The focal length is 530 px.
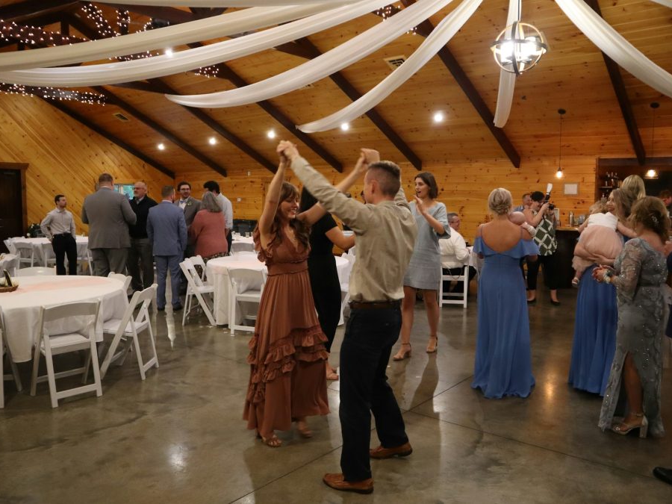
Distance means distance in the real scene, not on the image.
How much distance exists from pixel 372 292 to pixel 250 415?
129cm

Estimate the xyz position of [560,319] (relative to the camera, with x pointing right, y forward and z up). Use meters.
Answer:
(2.88, 6.81, -0.86)

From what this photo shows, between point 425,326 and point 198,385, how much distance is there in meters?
2.99

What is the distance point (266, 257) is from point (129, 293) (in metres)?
5.36

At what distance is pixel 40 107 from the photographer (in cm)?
1441

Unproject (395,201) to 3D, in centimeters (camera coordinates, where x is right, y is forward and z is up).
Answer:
(31, 278, 26)

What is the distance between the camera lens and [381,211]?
248 cm

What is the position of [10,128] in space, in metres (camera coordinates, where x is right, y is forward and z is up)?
(-8.50, 13.84, 3.22)

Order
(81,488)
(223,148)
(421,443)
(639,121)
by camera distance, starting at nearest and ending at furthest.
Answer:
(81,488), (421,443), (639,121), (223,148)

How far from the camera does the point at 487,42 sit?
28.2ft

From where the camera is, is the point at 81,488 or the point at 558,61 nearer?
the point at 81,488

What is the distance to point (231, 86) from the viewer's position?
1209cm

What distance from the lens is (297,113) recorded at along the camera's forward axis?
12506 mm

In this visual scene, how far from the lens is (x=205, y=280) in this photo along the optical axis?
702 cm

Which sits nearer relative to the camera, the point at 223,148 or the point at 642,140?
the point at 642,140

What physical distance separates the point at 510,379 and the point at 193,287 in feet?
12.4

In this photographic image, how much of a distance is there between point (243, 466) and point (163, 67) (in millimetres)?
3074

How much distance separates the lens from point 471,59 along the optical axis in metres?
9.12

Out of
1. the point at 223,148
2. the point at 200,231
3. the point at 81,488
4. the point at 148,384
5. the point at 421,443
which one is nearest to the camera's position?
the point at 81,488

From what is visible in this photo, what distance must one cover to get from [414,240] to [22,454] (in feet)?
8.51

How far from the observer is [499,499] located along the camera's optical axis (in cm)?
261

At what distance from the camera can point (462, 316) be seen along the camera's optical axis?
22.8ft

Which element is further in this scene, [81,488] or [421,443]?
[421,443]
